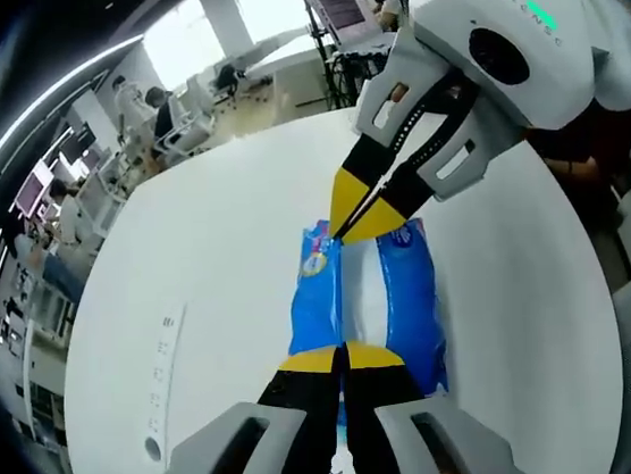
Query: For this image, determine the depth of point <251, 316>.
(a) 0.26 metres
(b) 0.12 metres
Result: (a) 0.26 metres
Query: What's the as-the-crow-flies distance from point <370, 359> to point <434, 217>?
(a) 0.22 metres
(b) 0.15 metres
Result: (a) 0.22 metres
Query: I'm trying to tell which is farther from the camera, point <531, 168> or point <528, 344>.
(a) point <531, 168>
(b) point <528, 344>
Result: (a) point <531, 168>
Query: From this vantage point, how far off is point <444, 284>?
(a) 0.21 metres
(b) 0.10 metres
Result: (a) 0.21 metres
Query: Guess how far point <285, 297> is from the lens.
(a) 1.11 metres
(b) 0.54 metres
(c) 0.26 metres
Result: (c) 0.26 metres
